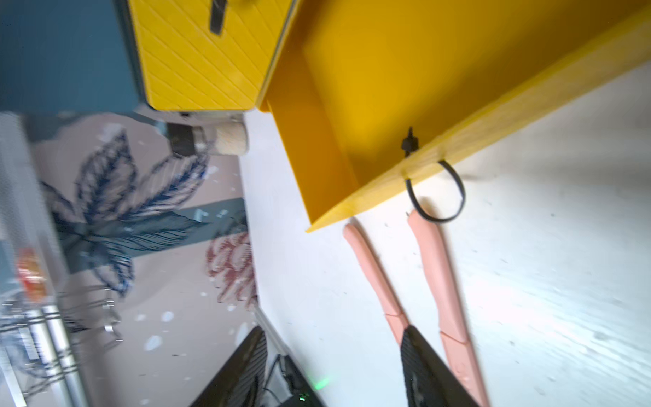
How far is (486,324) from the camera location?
0.15 metres

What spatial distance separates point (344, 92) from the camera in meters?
0.20

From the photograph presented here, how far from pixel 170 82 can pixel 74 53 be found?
0.04m

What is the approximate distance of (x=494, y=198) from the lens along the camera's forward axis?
13.0 cm

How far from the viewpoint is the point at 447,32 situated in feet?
0.43

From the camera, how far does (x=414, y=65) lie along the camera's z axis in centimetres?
15.0

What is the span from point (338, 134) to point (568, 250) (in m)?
0.17

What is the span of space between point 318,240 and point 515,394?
213mm

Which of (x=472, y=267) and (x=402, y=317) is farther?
(x=402, y=317)

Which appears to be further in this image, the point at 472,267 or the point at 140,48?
the point at 472,267

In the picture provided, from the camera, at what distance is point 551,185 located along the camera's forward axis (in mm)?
110

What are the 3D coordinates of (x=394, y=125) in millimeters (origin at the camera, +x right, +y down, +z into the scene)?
(50, -53, 172)

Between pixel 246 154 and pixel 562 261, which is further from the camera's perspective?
pixel 246 154

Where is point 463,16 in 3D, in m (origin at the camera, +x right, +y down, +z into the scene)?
(0.072, -0.091, 0.122)

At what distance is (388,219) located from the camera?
0.20m

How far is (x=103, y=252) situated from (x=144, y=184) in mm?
147

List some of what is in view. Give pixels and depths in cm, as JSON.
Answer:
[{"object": "small jar", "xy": [225, 139], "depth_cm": 44.9}]

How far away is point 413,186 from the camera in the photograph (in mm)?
171
